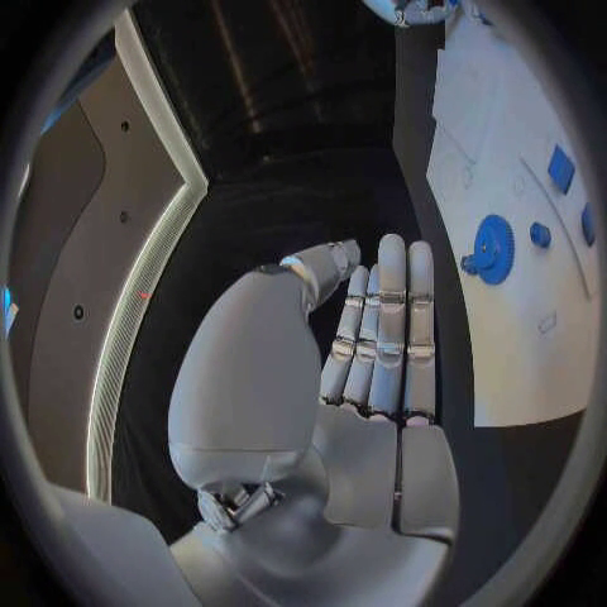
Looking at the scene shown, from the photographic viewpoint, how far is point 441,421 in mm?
221
